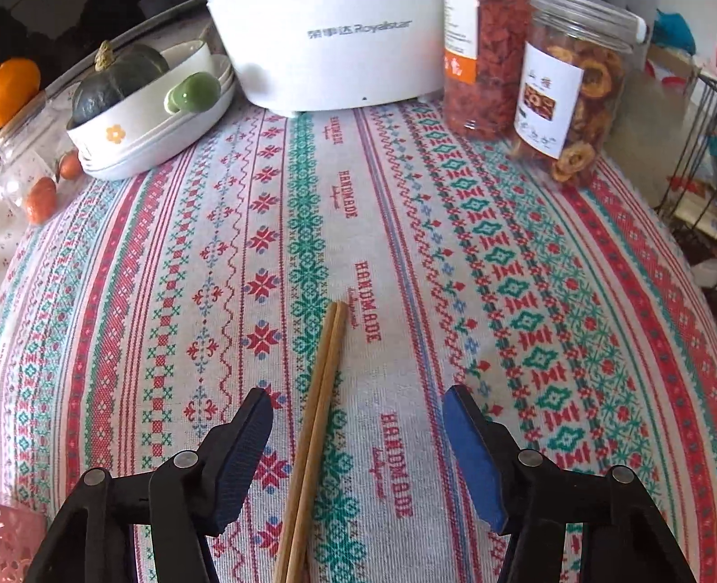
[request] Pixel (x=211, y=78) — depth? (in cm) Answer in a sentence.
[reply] It's roughly 17.9 cm from the lens.
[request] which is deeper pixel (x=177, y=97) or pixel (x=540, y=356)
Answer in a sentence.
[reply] Pixel (x=177, y=97), it's more distant.
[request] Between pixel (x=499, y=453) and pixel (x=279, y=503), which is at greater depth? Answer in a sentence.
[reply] Pixel (x=279, y=503) is more distant.
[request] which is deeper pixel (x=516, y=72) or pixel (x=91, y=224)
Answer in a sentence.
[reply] Pixel (x=91, y=224) lies farther out.
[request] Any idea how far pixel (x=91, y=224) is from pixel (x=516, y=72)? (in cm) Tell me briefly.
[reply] ~33.7 cm
